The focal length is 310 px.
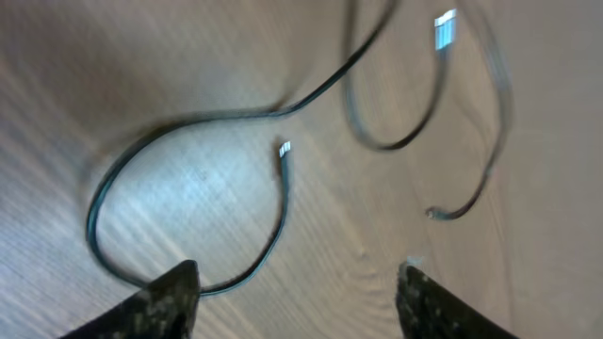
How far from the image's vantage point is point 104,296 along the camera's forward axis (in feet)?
0.587

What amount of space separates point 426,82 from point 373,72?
0.074 metres

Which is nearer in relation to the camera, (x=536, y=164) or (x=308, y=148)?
(x=308, y=148)

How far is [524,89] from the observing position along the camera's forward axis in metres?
0.345

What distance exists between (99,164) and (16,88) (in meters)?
0.047

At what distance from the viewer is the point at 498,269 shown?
53.4 cm

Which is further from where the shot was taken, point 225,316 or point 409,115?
point 409,115

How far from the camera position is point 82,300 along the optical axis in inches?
6.81

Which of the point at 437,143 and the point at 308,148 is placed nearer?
the point at 308,148

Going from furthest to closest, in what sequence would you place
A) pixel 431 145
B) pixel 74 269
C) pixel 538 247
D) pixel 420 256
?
pixel 538 247
pixel 420 256
pixel 431 145
pixel 74 269

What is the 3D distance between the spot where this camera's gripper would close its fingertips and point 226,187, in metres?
0.124

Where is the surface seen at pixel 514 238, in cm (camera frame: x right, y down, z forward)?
(34.8, 11.2, 49.7)

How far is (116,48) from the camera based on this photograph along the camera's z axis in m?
0.155

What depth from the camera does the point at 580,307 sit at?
486 millimetres

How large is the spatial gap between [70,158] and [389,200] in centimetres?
26.1

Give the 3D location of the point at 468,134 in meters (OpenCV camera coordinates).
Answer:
(0.200, -0.044, 0.367)

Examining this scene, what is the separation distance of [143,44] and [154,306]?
145 millimetres

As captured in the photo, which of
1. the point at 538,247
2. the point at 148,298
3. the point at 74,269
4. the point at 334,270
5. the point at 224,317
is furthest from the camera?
the point at 538,247

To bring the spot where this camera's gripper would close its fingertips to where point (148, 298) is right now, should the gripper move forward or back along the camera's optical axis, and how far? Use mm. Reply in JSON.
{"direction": "back", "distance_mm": 28}

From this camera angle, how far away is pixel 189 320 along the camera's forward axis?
0.088 meters

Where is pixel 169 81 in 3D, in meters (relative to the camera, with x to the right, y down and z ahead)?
(-0.075, -0.050, 0.172)

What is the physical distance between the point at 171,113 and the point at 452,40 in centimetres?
28.1

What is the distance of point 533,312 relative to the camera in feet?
1.899

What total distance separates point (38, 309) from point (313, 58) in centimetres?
22.3

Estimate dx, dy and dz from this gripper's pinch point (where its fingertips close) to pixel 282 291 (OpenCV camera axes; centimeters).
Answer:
(-1.6, 6.8, 16.2)

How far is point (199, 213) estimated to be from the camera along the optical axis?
20.0 cm

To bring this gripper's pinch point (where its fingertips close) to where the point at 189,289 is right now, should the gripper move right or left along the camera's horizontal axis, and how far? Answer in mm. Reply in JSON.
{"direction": "left", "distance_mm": 32}
